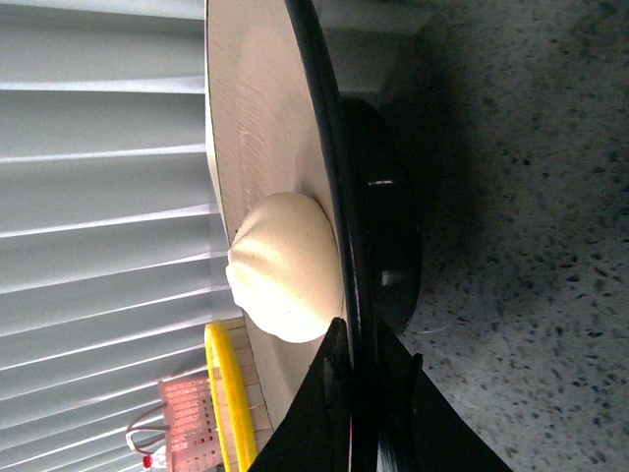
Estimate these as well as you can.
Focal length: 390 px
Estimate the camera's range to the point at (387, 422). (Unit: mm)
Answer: Its depth is about 75 millimetres.
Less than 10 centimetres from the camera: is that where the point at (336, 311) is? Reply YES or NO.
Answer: NO
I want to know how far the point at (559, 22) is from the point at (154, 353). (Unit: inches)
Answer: ~49.5 inches
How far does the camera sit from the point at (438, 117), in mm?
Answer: The point at (438, 117) sits about 130 millimetres away.
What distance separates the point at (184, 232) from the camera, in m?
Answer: Close to 0.857 metres.
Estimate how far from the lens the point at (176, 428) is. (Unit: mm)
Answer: The point at (176, 428) sits about 1101 millimetres away.
